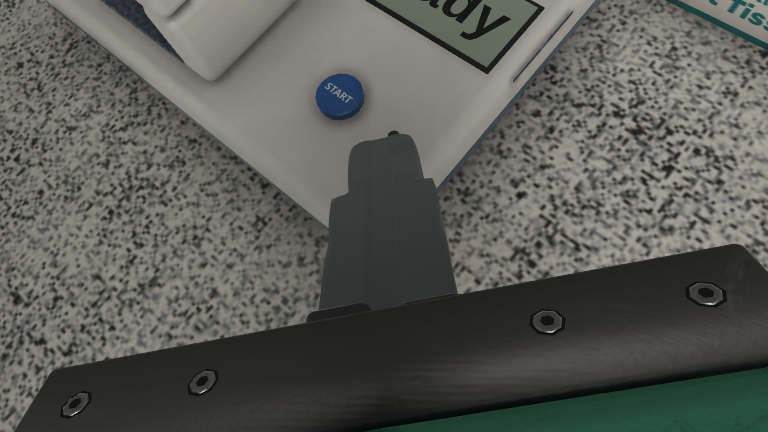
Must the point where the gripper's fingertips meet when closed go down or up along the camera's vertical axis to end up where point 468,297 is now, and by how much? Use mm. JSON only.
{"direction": "down", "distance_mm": 28}

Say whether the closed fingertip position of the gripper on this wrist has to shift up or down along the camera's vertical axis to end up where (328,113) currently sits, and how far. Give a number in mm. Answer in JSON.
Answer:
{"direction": "up", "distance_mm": 42}

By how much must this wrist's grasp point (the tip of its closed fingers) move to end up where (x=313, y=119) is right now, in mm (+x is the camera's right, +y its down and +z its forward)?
(-42, -40, 135)

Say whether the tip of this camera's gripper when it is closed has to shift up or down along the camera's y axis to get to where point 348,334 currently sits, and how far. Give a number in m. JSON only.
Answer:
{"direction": "down", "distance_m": 0.034}

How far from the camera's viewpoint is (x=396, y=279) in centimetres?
10.5

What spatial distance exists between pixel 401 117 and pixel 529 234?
0.105m

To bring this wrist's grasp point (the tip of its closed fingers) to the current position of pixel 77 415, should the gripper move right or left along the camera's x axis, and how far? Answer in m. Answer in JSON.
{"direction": "left", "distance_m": 0.047}

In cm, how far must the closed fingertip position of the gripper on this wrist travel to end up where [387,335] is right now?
9.5

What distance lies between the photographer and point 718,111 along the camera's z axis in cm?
32.3

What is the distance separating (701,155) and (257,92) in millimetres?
272

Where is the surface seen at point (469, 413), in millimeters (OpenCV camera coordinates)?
(11, 25, 65)

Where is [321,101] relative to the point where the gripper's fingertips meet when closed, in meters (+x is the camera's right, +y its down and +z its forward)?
(-0.036, -0.049, 0.129)

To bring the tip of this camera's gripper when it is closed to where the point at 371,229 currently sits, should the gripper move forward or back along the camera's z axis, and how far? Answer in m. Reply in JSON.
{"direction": "back", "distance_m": 0.043}

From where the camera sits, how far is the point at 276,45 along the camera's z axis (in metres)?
0.320

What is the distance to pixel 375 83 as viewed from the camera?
0.991 ft

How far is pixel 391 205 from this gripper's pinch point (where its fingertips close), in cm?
4.0

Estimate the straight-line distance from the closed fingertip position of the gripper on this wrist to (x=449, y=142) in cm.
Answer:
13.0

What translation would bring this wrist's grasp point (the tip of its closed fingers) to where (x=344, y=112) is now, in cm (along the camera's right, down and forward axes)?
(-2.3, -4.2, 12.6)

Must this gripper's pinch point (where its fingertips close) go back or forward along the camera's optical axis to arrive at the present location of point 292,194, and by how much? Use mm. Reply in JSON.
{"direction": "forward", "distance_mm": 131}

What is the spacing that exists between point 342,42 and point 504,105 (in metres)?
0.106
